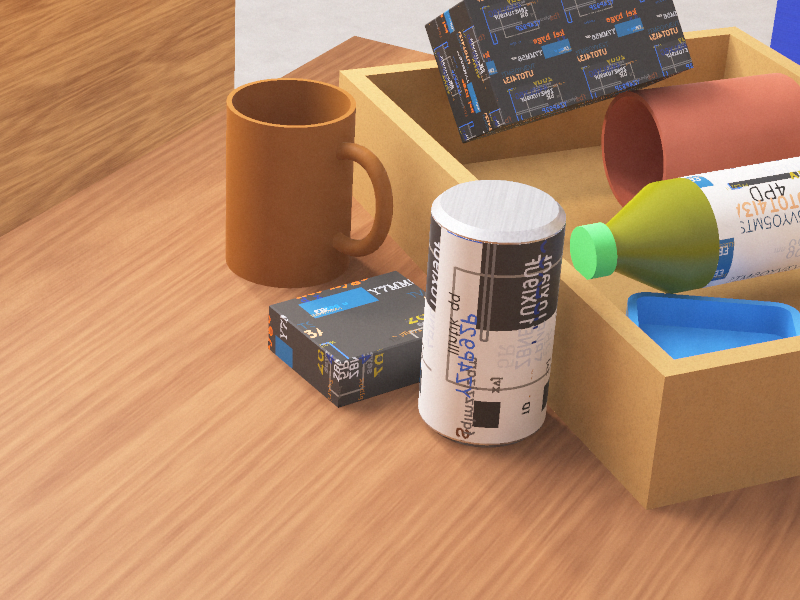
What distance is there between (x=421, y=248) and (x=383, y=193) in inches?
2.82

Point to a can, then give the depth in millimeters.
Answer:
(490, 311), 867 millimeters

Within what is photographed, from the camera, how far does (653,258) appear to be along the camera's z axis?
989 millimetres

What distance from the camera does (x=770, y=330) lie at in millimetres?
1016

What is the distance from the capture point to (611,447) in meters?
0.89

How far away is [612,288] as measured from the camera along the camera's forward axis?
41.80 inches

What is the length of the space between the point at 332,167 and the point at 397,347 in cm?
13.4

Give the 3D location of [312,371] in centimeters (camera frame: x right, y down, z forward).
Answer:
(-4.6, 3.8, 94.8)

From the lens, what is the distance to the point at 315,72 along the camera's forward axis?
1.35m

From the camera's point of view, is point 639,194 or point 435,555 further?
point 639,194

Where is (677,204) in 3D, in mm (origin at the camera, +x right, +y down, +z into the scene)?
(152, -52, 988)

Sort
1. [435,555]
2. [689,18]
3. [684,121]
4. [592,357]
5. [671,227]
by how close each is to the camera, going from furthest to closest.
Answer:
[689,18] > [684,121] > [671,227] > [592,357] > [435,555]

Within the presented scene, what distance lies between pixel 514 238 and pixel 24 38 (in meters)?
0.53

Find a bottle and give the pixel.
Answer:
(700, 230)

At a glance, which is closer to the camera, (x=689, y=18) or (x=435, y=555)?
(x=435, y=555)

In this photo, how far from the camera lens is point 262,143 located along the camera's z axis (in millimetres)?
1007

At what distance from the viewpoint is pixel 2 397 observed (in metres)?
0.93

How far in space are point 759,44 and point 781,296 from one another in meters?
0.24

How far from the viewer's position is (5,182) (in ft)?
4.18
